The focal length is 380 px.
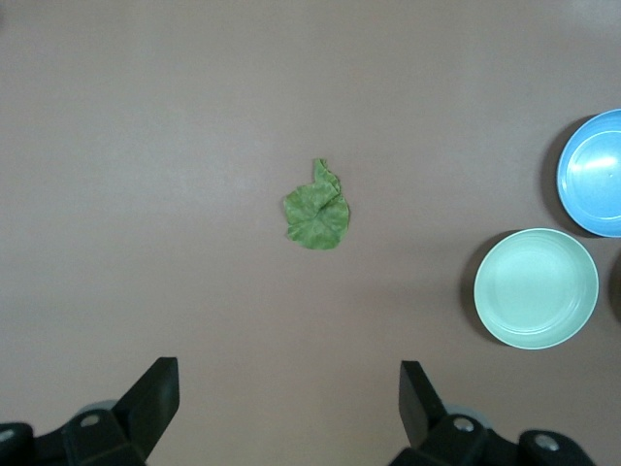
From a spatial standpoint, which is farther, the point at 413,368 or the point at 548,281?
the point at 548,281

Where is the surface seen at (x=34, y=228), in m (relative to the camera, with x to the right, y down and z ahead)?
(-0.469, -0.014, 0.626)

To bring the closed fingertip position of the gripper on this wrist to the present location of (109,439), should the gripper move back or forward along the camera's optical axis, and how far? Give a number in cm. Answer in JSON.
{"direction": "back", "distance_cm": 6.5}

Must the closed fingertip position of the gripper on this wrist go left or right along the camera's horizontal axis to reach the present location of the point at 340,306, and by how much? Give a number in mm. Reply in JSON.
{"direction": "right", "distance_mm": 55}

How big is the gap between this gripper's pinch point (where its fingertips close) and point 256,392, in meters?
0.53

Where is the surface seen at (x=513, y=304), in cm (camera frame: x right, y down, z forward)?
(33.1, 11.1, 61.9)

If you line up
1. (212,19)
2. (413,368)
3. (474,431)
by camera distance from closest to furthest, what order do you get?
(474,431), (413,368), (212,19)

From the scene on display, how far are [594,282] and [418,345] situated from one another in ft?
0.97

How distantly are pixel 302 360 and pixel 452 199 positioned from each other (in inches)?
14.49

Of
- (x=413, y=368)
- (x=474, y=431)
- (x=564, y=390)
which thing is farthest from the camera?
(x=564, y=390)

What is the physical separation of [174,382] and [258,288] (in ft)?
1.59

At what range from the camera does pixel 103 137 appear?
61.0 cm

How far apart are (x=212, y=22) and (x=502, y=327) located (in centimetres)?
67.9

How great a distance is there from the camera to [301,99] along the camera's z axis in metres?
0.60

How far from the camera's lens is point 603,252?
61.6 centimetres

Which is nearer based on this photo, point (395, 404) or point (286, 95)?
point (286, 95)

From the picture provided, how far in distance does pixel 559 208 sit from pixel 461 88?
9.94 inches

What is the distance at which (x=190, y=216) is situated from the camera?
2.036ft

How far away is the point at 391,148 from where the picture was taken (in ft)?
1.98

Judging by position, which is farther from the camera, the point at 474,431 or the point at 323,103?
the point at 323,103

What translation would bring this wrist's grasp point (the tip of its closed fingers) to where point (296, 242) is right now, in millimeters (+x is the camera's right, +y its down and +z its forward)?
(-18, -54, 458)

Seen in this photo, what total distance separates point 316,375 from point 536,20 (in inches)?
26.44

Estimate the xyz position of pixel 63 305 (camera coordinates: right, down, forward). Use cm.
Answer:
(-42.8, 11.7, 63.8)

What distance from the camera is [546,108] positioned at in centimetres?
59.5

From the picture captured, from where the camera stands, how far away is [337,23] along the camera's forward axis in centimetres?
58.7

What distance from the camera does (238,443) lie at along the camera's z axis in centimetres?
65.8

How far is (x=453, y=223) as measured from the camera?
61.5 cm
